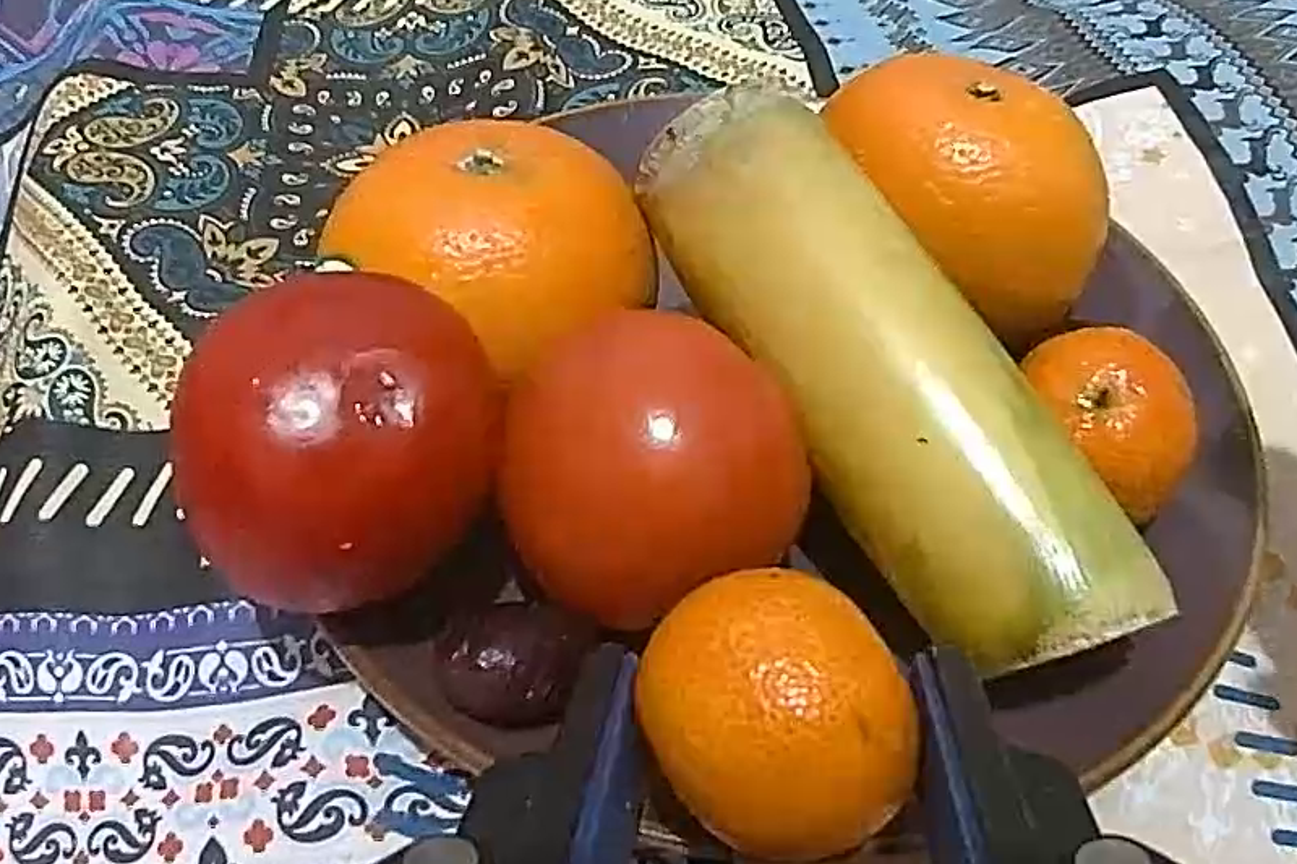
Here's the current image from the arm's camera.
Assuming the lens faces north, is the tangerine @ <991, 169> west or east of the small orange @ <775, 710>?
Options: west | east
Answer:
east
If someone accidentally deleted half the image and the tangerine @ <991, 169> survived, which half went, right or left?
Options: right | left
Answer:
left
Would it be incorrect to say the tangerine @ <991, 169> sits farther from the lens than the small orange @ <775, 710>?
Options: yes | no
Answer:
no
